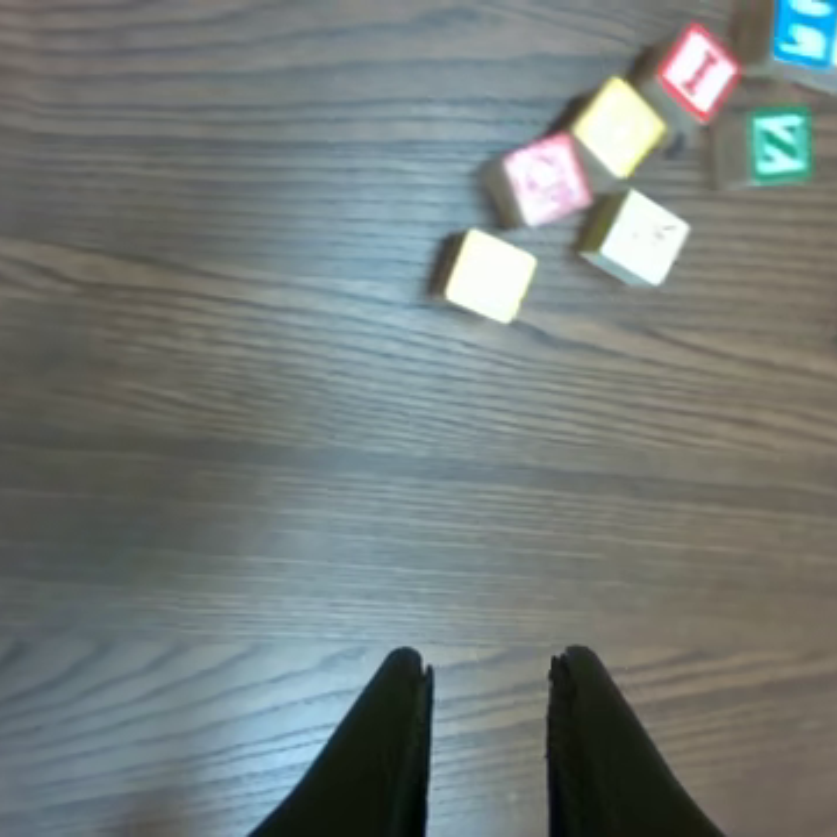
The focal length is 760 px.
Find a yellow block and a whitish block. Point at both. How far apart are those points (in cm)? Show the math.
Yellow block: pixel (619, 131), depth ≈ 30.7 cm
Whitish block: pixel (633, 240), depth ≈ 31.8 cm
Gap in the image plane ≈ 4.3 cm
Depth gap = 31.8 − 30.7 = 1.1 cm
Distance = √(gap in the image plane² + depth gap²) = √(4.3² + 1.1²) = 4.4 cm
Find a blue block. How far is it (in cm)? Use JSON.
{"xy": [805, 36], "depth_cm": 32.1}
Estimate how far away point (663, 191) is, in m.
0.349
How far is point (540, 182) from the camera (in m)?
0.303
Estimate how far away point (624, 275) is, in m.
0.336
